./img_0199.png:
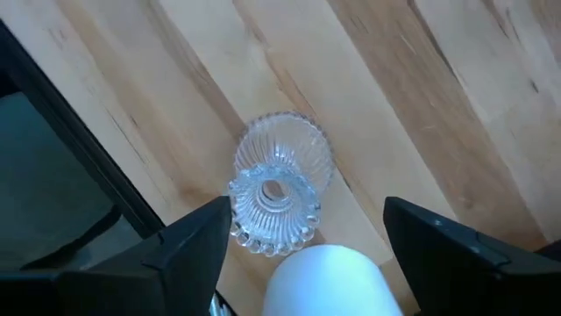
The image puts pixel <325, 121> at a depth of 188 millimeters.
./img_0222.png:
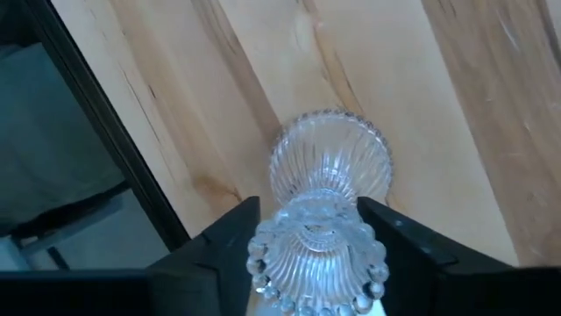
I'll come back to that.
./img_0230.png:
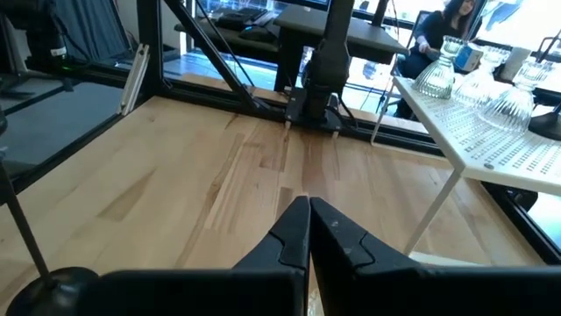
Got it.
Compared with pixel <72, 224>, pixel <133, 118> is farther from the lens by 215 millimeters.
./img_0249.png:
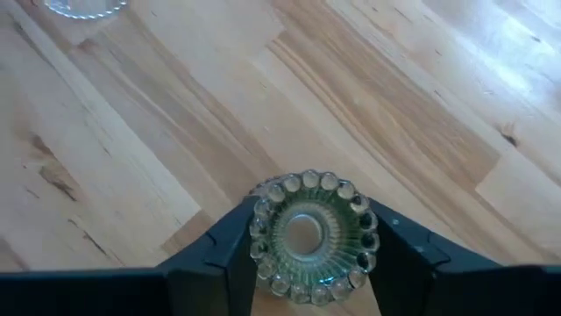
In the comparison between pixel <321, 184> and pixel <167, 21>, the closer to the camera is pixel <321, 184>.
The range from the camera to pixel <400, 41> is 219 millimeters.
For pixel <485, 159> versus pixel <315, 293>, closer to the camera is pixel <315, 293>.
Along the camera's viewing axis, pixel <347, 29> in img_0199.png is 176 millimeters out.
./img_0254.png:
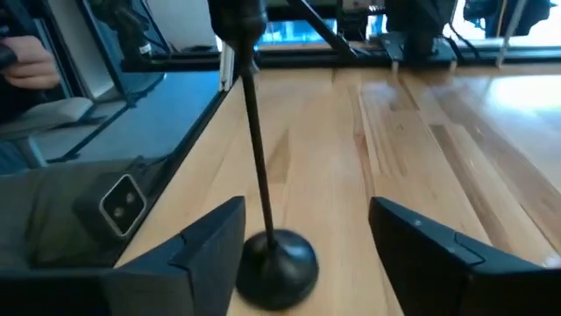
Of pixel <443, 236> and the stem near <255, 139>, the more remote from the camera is the stem near <255, 139>.
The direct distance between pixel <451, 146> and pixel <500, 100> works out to 167 millimeters.
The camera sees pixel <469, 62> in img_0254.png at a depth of 544 millimeters.
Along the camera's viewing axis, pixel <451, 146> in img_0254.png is 344 millimeters out.
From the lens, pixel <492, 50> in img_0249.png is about 222 millimeters away.
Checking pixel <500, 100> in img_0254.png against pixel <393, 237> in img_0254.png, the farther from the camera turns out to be pixel <500, 100> in img_0254.png.
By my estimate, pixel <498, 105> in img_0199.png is 181 millimeters from the camera.
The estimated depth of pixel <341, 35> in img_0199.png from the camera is 177 millimeters.
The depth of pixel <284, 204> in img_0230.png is 418 millimeters.
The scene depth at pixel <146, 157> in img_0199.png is 200 millimeters.
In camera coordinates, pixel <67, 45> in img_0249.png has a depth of 200 millimeters.
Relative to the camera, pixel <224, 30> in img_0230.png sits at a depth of 977 millimeters.
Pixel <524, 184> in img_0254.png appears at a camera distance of 287 millimeters.
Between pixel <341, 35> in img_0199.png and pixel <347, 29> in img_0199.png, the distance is 5 millimeters.
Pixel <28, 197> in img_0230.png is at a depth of 339 millimeters.
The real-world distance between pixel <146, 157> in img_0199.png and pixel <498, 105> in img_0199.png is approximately 240 millimeters.
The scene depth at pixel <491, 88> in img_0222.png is 131 millimeters.
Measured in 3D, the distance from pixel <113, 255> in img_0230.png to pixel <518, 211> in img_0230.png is 624 millimeters.
